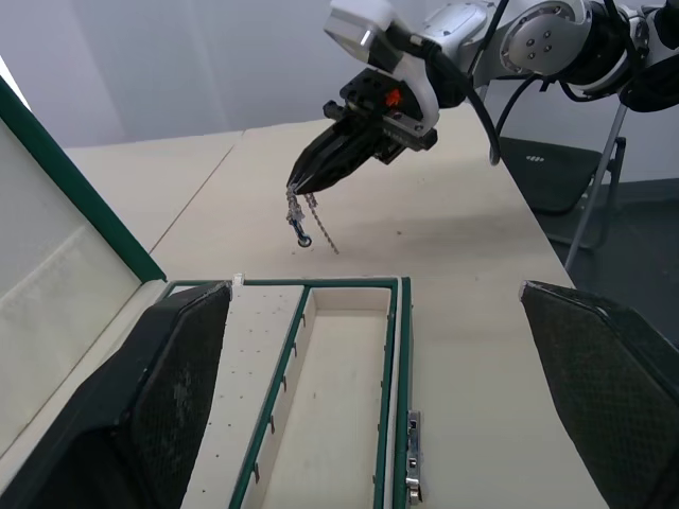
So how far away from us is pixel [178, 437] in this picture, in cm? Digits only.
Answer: 6.9
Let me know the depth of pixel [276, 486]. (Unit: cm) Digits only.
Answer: 18.0
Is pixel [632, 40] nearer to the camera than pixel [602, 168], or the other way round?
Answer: pixel [632, 40]
